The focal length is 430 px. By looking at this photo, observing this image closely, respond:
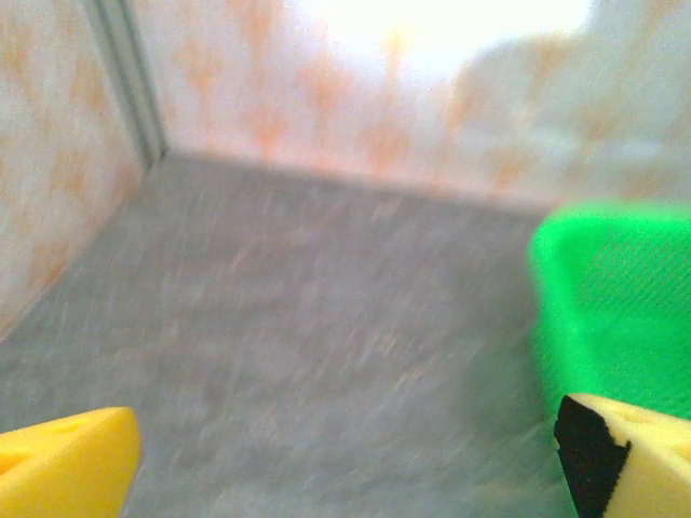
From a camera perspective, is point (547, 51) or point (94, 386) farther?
point (547, 51)

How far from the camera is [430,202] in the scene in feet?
1.545

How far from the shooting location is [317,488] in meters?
0.266

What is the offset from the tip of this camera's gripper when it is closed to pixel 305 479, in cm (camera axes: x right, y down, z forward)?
(-2.4, 10.5, 17.6)

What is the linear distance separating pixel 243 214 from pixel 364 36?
0.700 feet

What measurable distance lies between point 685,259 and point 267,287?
334 mm

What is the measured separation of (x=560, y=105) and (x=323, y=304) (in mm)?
306

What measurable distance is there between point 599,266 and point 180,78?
0.462m

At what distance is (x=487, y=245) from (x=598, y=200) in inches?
6.36

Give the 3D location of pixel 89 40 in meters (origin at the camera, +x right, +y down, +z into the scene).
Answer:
(-0.253, -0.221, 0.423)

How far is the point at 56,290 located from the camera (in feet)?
1.202

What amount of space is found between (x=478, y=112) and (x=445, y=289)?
0.636 feet

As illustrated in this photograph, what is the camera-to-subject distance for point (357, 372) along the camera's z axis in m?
0.323

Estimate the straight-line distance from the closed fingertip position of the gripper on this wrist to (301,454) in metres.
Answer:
0.210

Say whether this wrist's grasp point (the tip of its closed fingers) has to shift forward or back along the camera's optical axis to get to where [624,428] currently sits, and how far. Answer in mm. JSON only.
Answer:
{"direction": "back", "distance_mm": 21}

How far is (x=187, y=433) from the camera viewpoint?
0.286 meters

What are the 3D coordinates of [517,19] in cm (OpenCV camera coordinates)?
(15.8, -21.4, 37.5)

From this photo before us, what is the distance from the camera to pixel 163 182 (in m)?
0.476

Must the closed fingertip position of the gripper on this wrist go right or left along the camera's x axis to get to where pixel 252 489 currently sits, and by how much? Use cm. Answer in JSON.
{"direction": "left", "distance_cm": 5.6}

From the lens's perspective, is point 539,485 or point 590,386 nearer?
point 590,386

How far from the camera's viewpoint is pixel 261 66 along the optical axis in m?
0.451

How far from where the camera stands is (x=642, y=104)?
401 mm

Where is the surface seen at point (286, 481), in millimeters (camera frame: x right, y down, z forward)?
(-34, 141, 268)

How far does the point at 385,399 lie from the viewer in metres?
0.309

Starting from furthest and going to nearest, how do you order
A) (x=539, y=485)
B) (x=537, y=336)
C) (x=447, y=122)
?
(x=447, y=122) → (x=537, y=336) → (x=539, y=485)

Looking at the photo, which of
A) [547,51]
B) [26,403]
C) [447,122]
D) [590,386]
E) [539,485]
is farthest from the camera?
[447,122]
